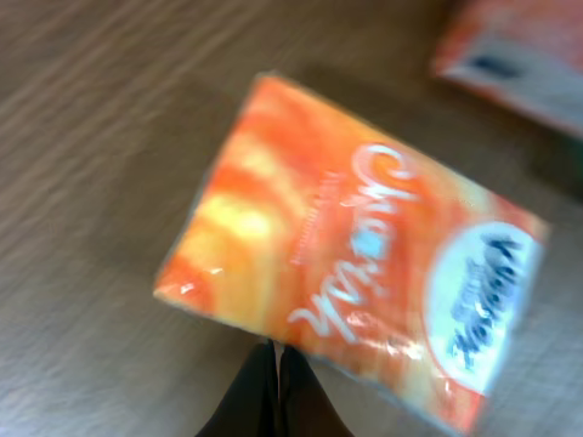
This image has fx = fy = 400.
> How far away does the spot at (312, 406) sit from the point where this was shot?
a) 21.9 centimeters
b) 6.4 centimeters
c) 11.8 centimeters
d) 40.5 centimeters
b
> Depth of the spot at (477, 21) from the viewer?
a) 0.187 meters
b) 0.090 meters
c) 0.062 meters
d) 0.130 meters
b
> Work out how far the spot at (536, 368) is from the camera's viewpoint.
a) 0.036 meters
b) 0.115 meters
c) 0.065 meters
b
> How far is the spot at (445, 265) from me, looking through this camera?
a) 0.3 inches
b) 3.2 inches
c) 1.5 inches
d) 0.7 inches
b
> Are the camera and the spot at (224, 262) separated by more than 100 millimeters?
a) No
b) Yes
a
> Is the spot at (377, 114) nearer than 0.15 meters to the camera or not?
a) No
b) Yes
b
